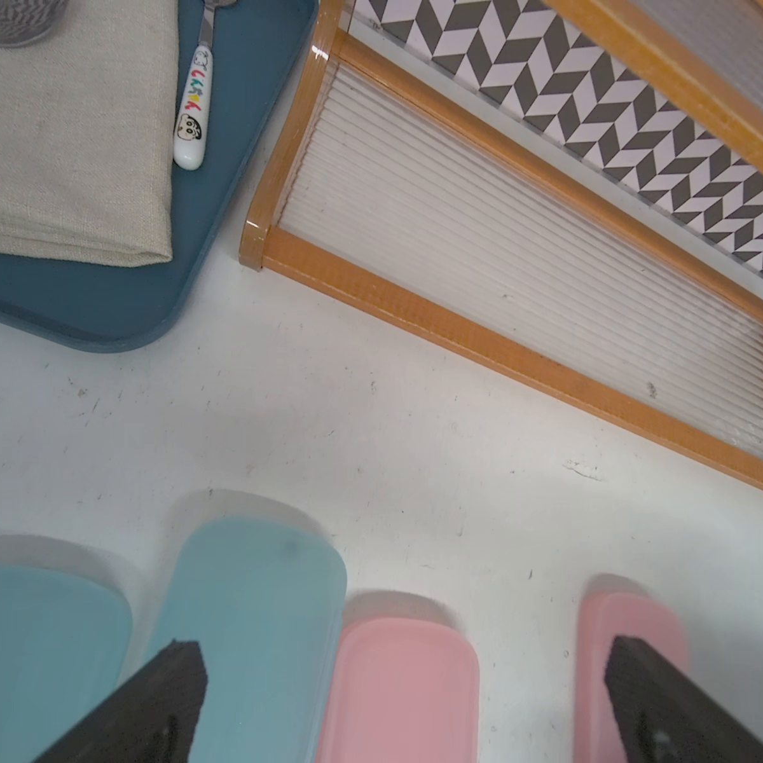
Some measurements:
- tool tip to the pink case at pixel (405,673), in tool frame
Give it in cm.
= 1.0 right, 11.9 down, 7.3 forward
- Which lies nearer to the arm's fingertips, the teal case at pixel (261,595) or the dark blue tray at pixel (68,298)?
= teal case
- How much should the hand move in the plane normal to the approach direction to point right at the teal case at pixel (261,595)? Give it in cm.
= 5.9 left, 7.6 down
